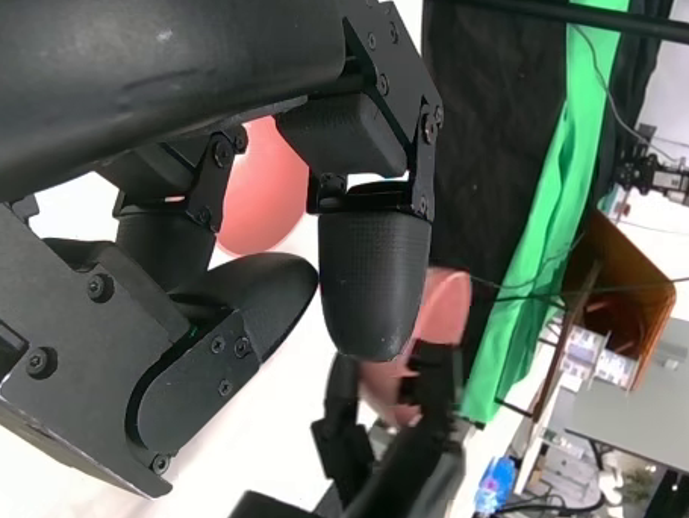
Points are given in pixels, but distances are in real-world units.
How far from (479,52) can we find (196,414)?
79.9cm

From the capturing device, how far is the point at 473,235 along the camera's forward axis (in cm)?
93.2

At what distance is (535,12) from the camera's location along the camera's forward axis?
0.724 m

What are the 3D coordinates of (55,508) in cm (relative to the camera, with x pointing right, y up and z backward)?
(-17.3, -15.0, -36.8)

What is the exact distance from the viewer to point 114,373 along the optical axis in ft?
0.289

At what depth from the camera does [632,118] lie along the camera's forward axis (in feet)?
3.788

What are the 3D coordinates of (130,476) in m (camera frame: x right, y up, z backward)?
(-0.032, -0.033, -0.092)

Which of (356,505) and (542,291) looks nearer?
(356,505)

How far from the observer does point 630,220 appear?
1.691 metres

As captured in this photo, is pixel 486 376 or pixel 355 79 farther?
pixel 486 376

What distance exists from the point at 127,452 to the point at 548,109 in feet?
2.643

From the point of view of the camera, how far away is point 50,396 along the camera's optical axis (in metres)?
0.080

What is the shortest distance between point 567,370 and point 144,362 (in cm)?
101.1

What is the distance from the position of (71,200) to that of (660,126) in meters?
1.732

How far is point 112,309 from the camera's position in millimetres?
87

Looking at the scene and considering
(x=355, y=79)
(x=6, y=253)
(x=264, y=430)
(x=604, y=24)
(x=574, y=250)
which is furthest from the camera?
(x=574, y=250)

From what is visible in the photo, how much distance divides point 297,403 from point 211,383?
1.706 feet

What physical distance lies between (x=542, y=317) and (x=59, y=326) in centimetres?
111.5

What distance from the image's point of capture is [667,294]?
991mm

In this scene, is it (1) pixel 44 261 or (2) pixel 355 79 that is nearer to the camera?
(1) pixel 44 261

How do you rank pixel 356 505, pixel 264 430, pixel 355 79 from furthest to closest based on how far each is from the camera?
pixel 264 430
pixel 356 505
pixel 355 79

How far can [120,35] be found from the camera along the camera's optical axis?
0.065m

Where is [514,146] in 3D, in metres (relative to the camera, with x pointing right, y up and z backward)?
(0.241, 0.161, -0.842)
